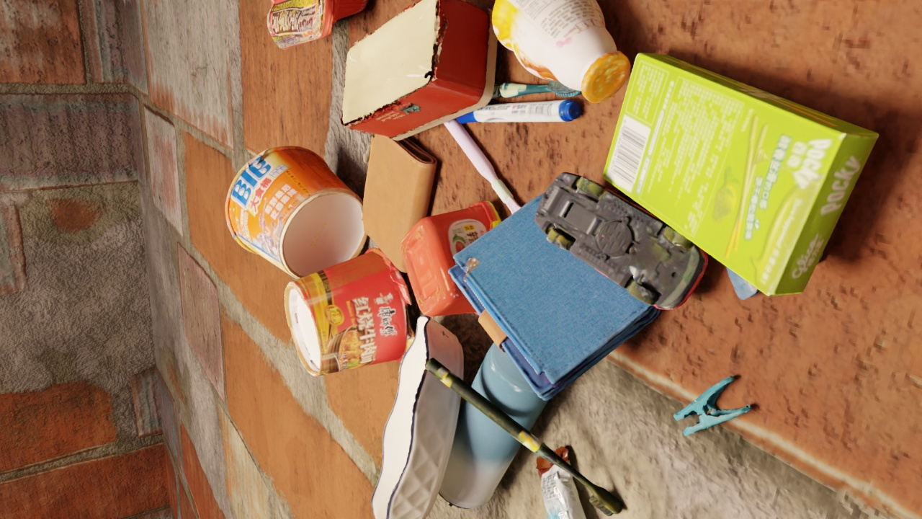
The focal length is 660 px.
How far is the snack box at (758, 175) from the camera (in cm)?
36.9
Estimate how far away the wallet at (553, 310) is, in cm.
48.1
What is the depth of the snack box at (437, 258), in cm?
57.9
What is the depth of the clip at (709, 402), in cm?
41.8
